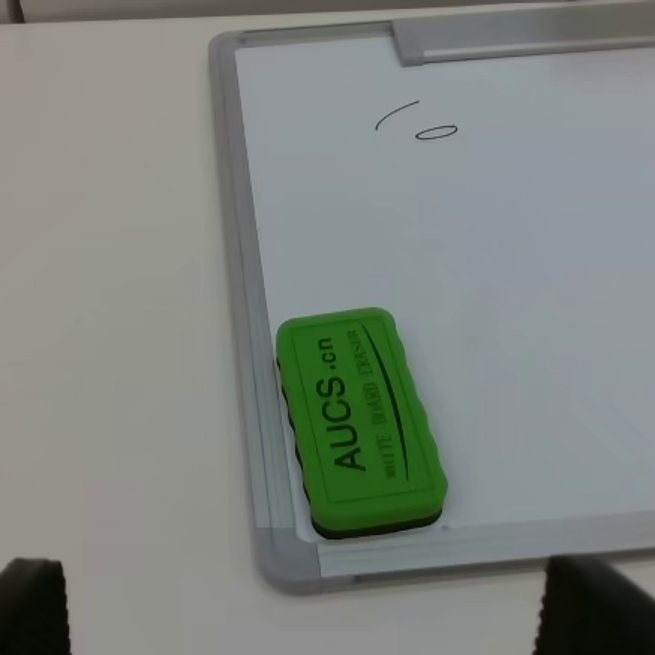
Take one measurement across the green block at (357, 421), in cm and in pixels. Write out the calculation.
Actual size ~ 5.8 cm
Endpoints: (296, 436), (421, 407)
Apparent size = sqrt((421 - 296)**2 + (436 - 407)**2) = 128 px
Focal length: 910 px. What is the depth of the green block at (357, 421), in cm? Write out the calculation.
Distance = focal length * actual size / apparent size = 910 * 5.8 / 128 = 41.2 cm
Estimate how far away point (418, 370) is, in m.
0.45
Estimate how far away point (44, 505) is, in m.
0.41
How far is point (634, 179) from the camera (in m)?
0.53
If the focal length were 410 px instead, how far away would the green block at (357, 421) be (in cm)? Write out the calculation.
Distance = focal length * actual size / apparent size = 410 * 5.8 / 128 = 18.6 cm
